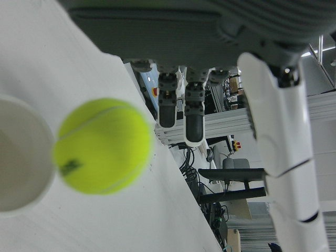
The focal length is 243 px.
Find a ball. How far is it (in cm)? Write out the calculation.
Position in the image: (102, 146)
Endpoints: (59, 171), (146, 121)
Size in the image = √((146 - 59)² + (171 - 121)²) = 100 px
Physical size ≈ 7.7 cm
Distance from the camera = focal length · physical size / size in the image = 243 · 7.7 / 100 = 18.7 cm
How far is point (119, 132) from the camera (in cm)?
17.7
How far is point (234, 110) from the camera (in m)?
0.611
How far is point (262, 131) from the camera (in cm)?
9.1
